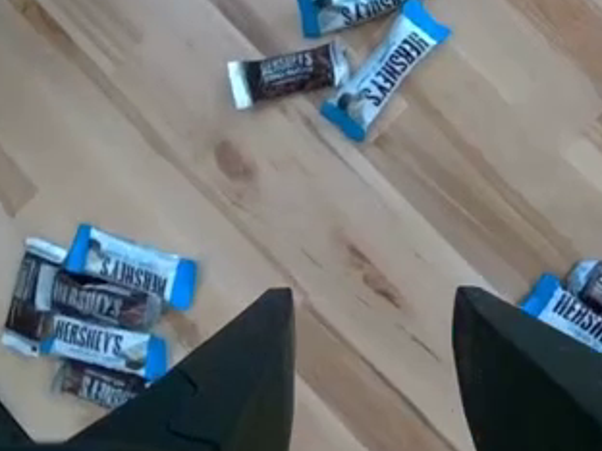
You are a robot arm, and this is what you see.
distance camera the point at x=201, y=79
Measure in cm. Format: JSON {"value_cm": 42.7}
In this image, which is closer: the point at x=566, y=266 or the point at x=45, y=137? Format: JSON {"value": "point at x=566, y=266"}
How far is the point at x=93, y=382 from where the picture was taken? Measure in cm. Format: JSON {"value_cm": 44.4}
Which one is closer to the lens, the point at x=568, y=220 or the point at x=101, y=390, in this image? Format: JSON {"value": "point at x=568, y=220"}
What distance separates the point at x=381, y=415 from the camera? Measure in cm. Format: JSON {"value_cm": 40.9}
